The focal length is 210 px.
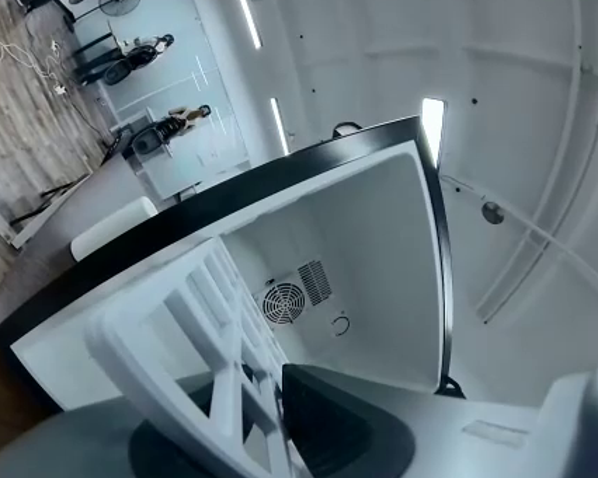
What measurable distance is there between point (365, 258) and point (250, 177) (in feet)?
0.791

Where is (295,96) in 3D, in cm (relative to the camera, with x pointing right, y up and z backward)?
(0.2, 252.9, -344.9)

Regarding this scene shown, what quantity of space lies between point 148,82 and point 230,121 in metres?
1.636

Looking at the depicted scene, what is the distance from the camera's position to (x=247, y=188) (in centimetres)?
13.2

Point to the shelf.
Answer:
(222, 362)

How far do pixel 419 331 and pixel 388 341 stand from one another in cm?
9.6

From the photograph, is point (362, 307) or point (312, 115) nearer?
point (362, 307)

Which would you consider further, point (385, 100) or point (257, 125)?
point (257, 125)

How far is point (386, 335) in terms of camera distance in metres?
0.354

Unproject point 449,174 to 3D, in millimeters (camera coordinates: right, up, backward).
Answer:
(1550, 683, -1982)

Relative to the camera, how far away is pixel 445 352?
26.0 centimetres

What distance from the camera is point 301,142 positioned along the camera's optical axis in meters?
3.890

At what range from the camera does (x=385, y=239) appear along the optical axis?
269 mm

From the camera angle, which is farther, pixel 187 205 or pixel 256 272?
pixel 256 272

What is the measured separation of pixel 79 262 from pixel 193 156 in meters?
4.218

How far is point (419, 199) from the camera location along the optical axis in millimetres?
204

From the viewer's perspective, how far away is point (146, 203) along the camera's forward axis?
0.307 meters

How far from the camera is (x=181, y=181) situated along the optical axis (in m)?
3.713
